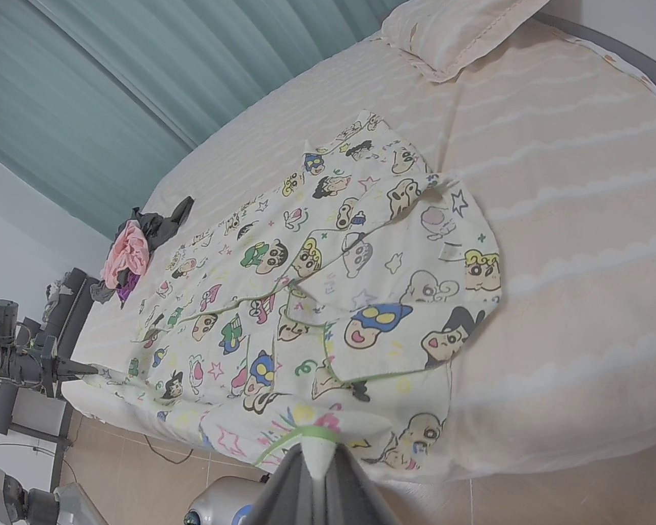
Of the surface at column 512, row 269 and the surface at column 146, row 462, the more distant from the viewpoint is the surface at column 146, row 462.
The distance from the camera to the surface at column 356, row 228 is 0.303 m.
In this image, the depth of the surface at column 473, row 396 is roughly 0.161 m.
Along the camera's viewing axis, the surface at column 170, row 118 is 1.494 m out.
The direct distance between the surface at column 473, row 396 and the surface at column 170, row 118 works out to 2.050 m.
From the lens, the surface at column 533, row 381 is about 0.145 m away.
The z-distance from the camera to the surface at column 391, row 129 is 0.375 m.
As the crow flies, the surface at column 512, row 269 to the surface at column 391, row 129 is 0.272 m.
